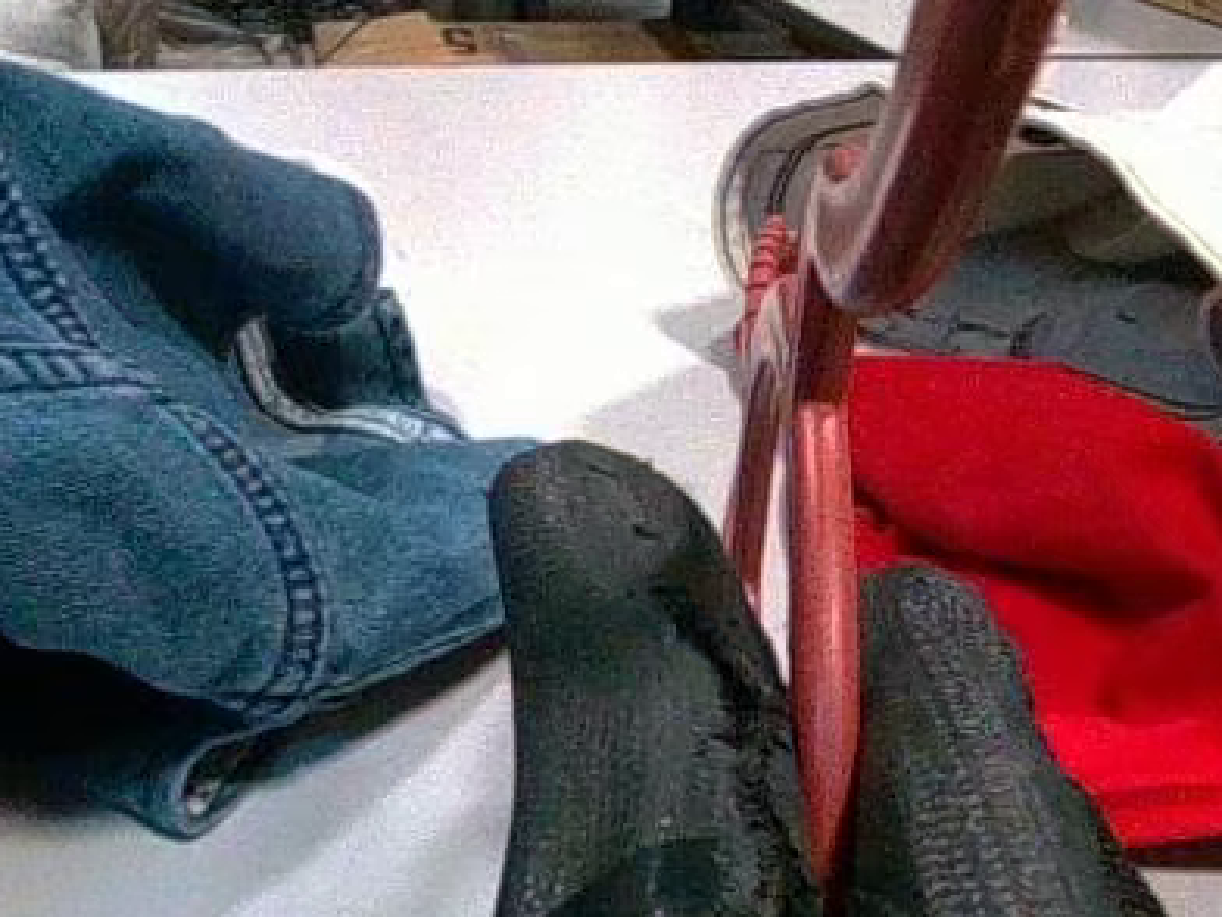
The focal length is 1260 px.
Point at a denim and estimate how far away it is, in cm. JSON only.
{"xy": [45, 350], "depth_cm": 20.0}
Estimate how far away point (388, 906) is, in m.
0.229
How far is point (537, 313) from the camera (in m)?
0.459
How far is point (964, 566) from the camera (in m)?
0.316
